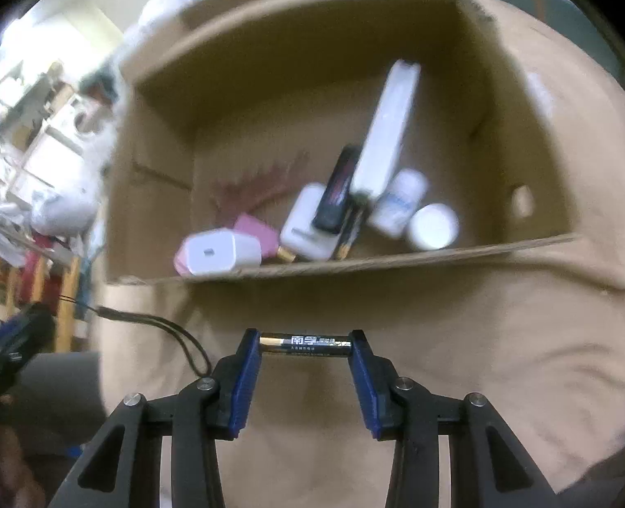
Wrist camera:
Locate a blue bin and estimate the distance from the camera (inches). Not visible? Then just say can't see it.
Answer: can't see it
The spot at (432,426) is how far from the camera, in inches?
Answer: That's 2.0 in.
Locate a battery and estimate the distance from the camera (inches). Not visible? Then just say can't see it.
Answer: (305,345), 4.2 in
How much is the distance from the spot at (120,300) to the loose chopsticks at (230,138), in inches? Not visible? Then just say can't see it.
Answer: can't see it
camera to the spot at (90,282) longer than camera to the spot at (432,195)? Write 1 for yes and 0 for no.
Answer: 1
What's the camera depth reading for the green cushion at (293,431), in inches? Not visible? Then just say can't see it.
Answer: can't see it
